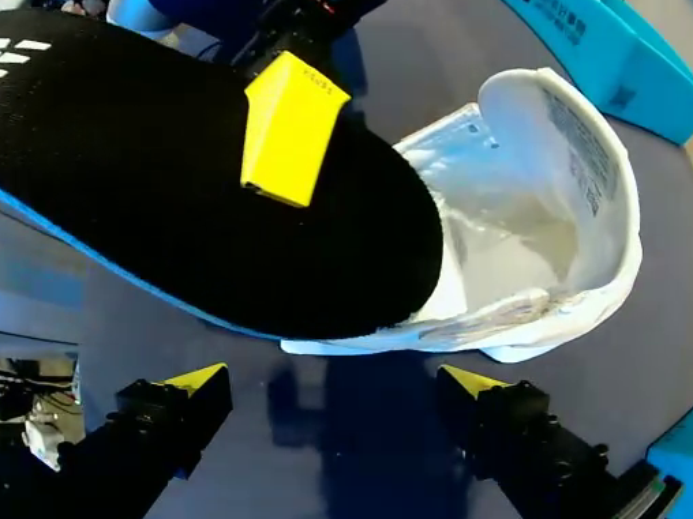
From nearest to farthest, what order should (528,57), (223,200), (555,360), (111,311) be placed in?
(223,200) < (555,360) < (111,311) < (528,57)

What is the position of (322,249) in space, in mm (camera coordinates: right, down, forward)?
(-7, -3, 80)

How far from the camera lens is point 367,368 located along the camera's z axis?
186mm

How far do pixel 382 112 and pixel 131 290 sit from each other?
301 mm

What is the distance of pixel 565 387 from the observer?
0.525 ft

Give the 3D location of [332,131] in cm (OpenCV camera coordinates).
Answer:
(-0.4, -3.7, 7.8)

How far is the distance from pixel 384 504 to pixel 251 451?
109mm

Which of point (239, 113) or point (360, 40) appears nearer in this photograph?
point (239, 113)

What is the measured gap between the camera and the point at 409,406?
17.5 centimetres

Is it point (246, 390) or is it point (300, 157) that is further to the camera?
point (246, 390)

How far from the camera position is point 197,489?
165mm

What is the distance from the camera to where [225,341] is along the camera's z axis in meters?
0.202

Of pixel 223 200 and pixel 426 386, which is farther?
pixel 426 386

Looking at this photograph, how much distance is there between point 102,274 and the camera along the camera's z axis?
23.6cm

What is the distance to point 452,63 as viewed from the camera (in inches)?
10.30

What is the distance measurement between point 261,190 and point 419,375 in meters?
0.164

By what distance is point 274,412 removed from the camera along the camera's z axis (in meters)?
0.183

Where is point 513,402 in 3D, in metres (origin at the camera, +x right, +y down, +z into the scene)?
(0.049, 0.041, 0.066)

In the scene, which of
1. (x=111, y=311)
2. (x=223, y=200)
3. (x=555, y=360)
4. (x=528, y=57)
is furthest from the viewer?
(x=528, y=57)

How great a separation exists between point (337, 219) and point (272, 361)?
0.487 feet

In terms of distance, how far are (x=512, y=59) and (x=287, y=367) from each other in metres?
0.434

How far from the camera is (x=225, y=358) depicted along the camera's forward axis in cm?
19.8

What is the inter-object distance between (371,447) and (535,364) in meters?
0.134
